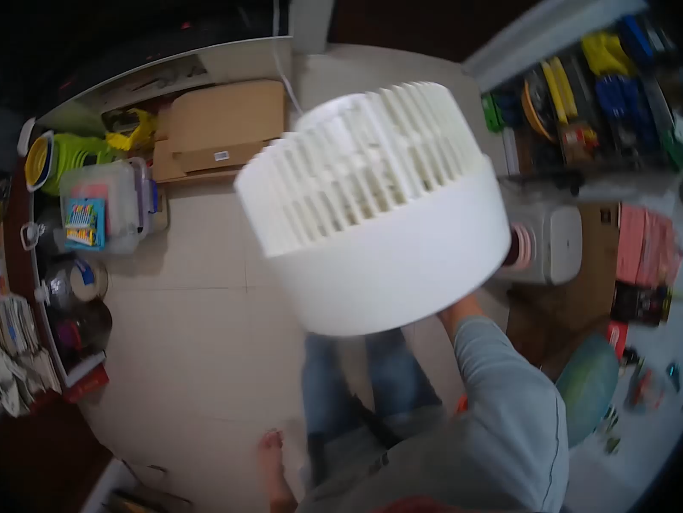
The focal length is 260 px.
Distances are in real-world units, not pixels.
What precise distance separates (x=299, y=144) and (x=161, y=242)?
45.99 inches

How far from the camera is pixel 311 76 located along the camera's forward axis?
3.245 ft

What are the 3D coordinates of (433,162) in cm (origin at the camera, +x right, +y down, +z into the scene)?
(5.7, -5.6, 14.5)

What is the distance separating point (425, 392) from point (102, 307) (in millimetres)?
1423

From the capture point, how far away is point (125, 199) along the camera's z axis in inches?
25.36

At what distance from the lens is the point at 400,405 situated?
0.470 metres

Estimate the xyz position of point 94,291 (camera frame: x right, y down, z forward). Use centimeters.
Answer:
(-118.6, 18.6, 83.3)

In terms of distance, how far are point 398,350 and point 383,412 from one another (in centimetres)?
23.8

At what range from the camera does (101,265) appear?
0.847m

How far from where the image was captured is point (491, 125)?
43.41 inches

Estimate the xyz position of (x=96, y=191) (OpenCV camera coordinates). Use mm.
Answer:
(-840, -216, 582)

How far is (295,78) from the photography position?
0.957 meters

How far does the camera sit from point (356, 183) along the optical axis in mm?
145

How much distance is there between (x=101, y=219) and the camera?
0.602 meters

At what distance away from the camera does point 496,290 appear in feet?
4.820

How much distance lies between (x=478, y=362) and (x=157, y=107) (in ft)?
4.021
